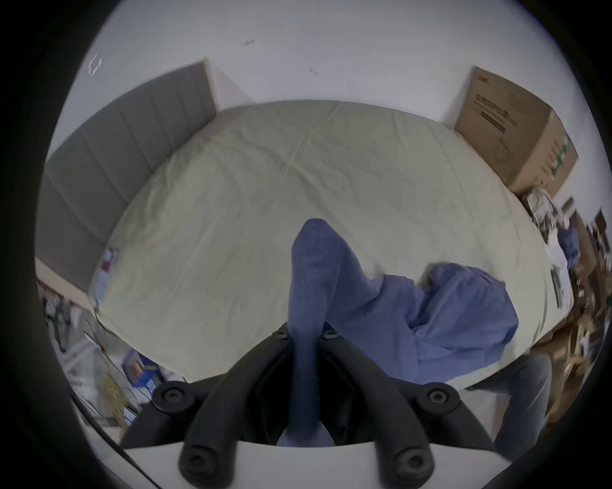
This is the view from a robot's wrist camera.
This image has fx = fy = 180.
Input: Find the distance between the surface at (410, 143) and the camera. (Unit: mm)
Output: The surface at (410, 143) sits about 508 millimeters away.
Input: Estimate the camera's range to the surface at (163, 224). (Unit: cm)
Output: I'd say 35 centimeters.
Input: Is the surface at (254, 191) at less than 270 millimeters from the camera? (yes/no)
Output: No
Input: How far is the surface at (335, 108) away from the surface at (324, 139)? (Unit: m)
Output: They're about 0.39 meters apart.
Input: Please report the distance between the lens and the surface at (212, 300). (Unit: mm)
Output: Roughly 254 millimeters.
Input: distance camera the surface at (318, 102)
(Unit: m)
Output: 0.76 meters.
